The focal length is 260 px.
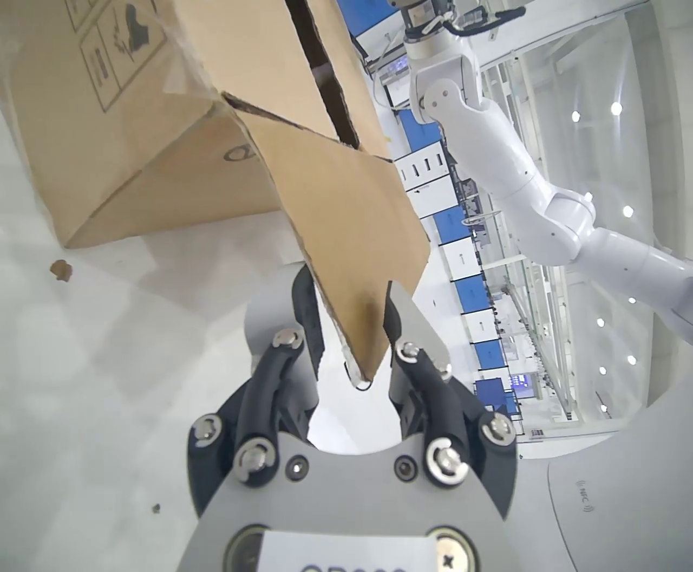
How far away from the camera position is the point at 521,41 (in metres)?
4.333

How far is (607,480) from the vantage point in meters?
0.283

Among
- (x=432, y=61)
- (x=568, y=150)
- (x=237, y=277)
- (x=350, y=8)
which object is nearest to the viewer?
(x=237, y=277)

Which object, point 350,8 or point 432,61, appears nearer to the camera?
point 432,61

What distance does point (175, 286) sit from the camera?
0.215 meters

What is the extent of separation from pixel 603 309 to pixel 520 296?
196.1 centimetres

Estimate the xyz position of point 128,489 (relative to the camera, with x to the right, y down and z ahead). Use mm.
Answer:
(-146, 132, 154)

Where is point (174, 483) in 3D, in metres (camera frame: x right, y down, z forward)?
(-0.131, 0.143, 0.177)

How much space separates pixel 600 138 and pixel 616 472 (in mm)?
7762

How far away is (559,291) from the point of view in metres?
6.786

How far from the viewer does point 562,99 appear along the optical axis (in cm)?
550.8

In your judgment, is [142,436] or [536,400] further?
[536,400]

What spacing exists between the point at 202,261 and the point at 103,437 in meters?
0.151

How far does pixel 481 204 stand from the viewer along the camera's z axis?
278.25 inches

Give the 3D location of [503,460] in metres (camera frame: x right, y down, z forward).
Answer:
(0.041, 0.048, 0.069)

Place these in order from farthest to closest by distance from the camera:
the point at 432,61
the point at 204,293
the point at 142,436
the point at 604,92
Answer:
the point at 604,92, the point at 432,61, the point at 204,293, the point at 142,436

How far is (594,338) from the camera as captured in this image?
21.743ft

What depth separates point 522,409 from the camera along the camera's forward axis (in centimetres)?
742.3

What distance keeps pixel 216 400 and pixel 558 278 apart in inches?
336.81

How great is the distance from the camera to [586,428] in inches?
262.61

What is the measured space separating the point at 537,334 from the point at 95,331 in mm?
9130

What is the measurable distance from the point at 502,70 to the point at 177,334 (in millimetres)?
8268

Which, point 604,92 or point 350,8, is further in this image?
point 604,92
